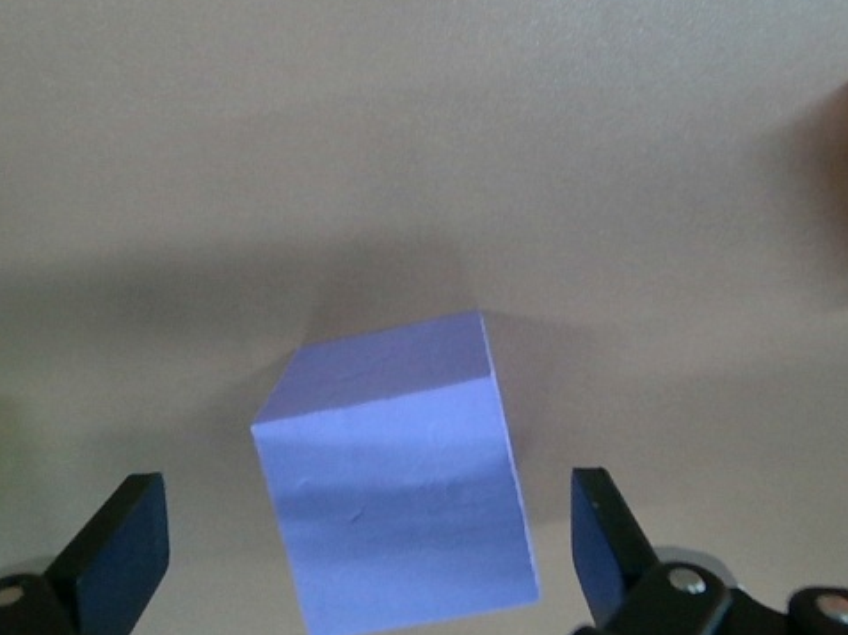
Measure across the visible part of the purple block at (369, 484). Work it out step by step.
Actual span: about 5.8 cm
Edge pixels: (273, 505), (510, 455)
Span in pixels = sqrt((510 - 273)^2 + (505 - 455)^2) = 242 px
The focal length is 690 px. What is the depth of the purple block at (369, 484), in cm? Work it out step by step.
Depth = focal length * actual span / span in pixels = 690 * 5.8 / 242 = 16.5 cm
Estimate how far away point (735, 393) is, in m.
0.217
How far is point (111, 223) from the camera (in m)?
0.216
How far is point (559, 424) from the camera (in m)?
0.221
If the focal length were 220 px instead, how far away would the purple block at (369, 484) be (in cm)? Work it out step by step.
Depth = focal length * actual span / span in pixels = 220 * 5.8 / 242 = 5.3 cm
